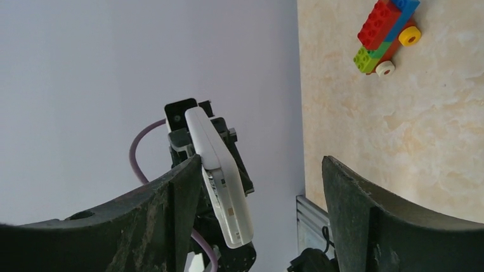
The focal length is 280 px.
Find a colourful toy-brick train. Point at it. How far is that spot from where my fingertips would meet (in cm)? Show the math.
Where the fingertips would meet: at (261, 160), depth ~ 14.9 cm
Colourful toy-brick train: at (389, 31), depth ~ 38.2 cm
Forward = object depth - fingertip depth = 38.2 - 14.9 = 23.3 cm
Right of the fingertips ~ 17.2 cm
Down from the fingertips ~ -14.8 cm
Distance = sqrt(forward**2 + right**2 + down**2) = sqrt(23.3**2 + 17.2**2 + (-14.8)**2) = 32.5 cm
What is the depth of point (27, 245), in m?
0.042
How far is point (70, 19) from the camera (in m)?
0.603
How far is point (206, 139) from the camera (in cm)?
16.2
